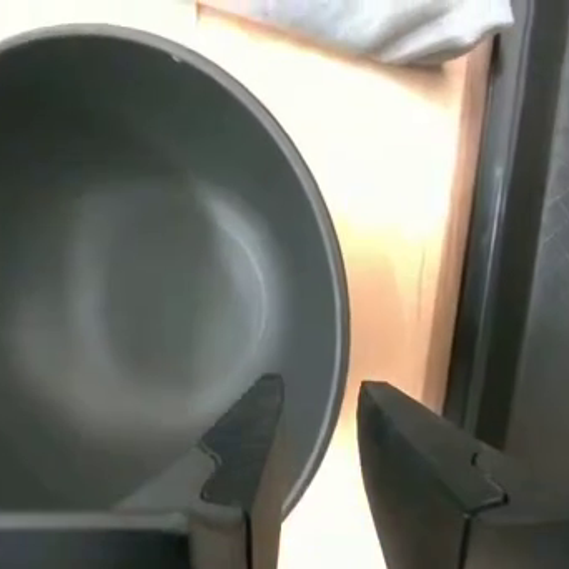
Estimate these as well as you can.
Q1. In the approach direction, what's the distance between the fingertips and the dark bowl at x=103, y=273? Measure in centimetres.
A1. 10.0 centimetres from the fingertips.

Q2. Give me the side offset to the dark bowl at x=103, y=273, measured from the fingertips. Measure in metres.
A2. My estimate is 0.075 metres to the left.

